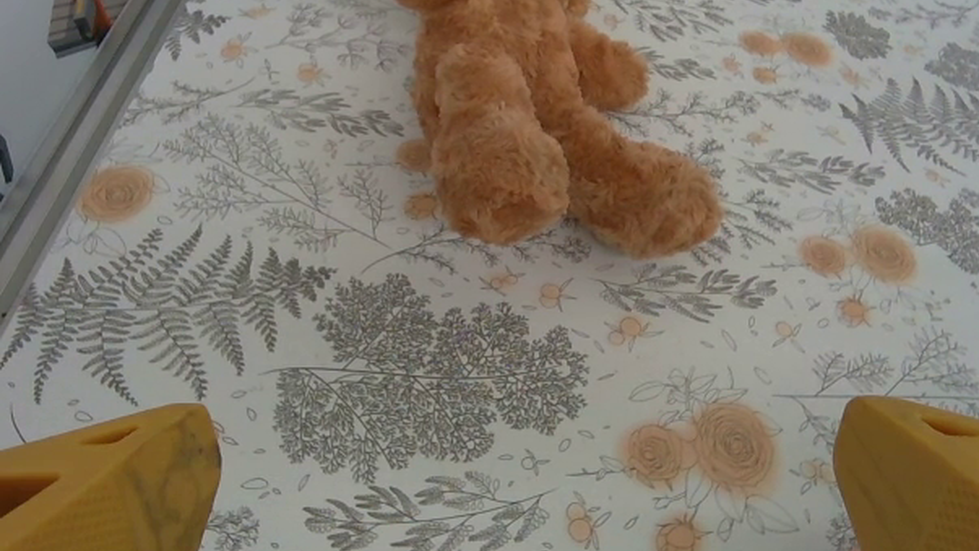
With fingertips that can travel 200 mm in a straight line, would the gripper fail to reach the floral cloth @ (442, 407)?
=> Yep
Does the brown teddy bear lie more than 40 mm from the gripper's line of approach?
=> Nope
